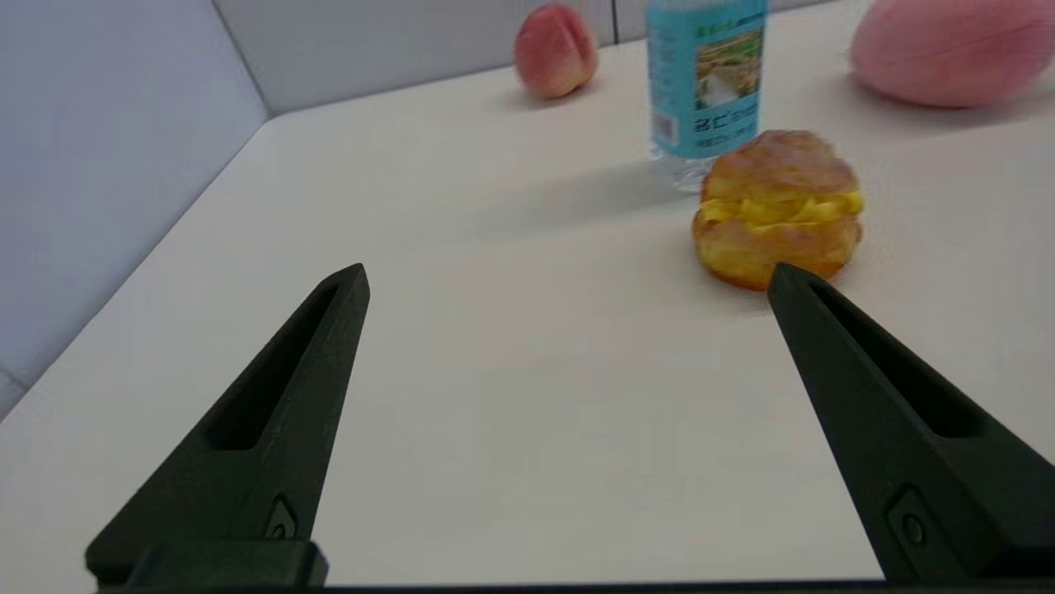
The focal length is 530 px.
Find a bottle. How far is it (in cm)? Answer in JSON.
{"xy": [705, 31], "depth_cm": 27.4}
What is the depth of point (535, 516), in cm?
19.5
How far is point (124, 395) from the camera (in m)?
0.291
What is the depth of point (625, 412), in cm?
22.1
